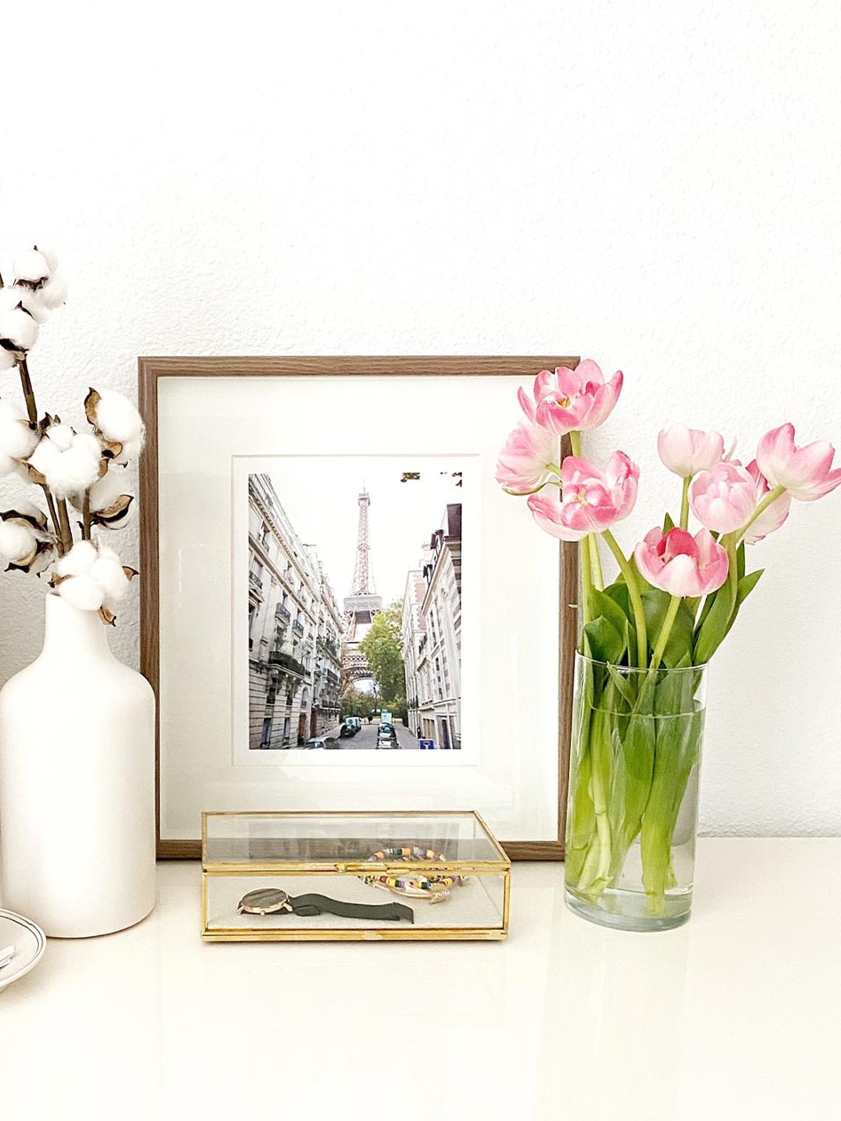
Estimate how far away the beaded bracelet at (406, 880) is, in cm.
91.4
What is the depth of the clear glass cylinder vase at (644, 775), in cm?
90.9
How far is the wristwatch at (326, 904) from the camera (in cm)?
90.0
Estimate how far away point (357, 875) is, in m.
0.910
